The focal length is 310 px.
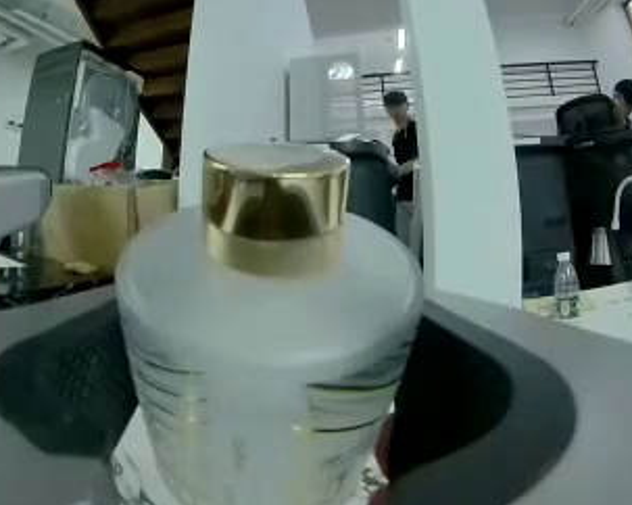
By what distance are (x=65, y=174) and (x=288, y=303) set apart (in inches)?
71.54

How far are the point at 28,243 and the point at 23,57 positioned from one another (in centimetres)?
280.8

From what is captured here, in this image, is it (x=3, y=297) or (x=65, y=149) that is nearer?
(x=3, y=297)

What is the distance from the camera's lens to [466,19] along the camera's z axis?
25.54 inches

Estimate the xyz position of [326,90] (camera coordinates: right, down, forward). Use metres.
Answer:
(0.094, -1.096, 1.994)

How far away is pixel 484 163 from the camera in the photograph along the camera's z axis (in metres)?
0.710

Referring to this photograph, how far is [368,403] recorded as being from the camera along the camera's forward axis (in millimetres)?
68

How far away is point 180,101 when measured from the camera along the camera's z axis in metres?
2.418

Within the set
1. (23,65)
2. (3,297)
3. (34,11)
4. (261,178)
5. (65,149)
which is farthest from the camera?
(23,65)

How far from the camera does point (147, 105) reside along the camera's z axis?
8.064ft

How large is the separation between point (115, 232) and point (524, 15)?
21.352 feet

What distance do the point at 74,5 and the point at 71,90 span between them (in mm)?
1136

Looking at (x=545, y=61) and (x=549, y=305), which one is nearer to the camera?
(x=549, y=305)

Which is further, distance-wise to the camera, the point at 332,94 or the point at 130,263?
the point at 332,94

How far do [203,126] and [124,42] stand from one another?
170.7 centimetres

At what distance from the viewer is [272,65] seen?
5.739ft

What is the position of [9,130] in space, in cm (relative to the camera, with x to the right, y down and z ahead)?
(-304.7, -95.5, 214.7)

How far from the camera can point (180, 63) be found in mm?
1977

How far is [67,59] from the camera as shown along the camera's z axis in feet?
3.980

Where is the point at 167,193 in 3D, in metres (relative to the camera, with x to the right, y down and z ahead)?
(-0.545, -0.196, 1.085)

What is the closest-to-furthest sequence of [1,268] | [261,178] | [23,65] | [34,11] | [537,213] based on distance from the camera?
[261,178] < [1,268] < [537,213] < [34,11] < [23,65]

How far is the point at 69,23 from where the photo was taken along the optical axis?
5.937ft

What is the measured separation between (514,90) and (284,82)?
438.8 centimetres
